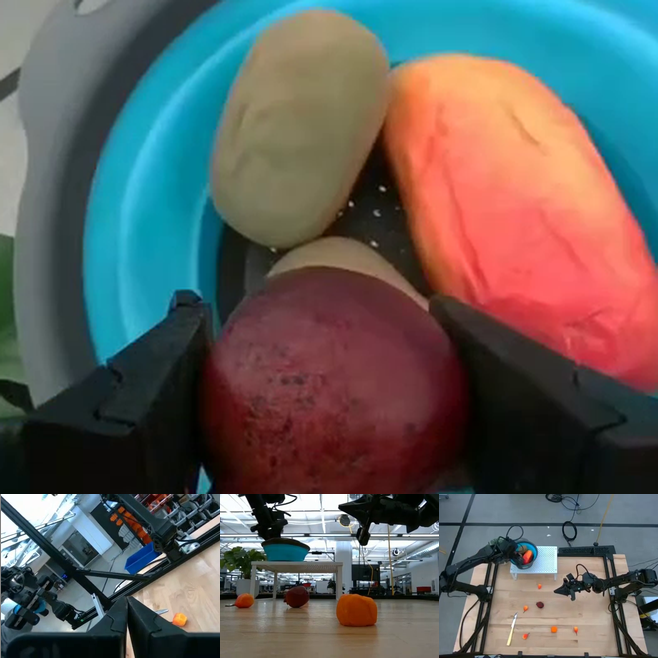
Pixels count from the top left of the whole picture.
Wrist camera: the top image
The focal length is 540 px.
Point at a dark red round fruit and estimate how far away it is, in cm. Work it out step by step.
Pixel: (326, 408)
Edge pixels: (207, 371), (464, 414)
Apparent span = sqrt((464 - 207)**2 + (414 - 371)**2) = 261 px
Physical span ~ 3.9 cm
Depth = focal length * physical span / apparent span = 540 * 3.9 / 261 = 8.1 cm
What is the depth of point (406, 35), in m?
0.178
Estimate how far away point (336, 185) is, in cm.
15.4
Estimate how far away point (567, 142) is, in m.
0.144
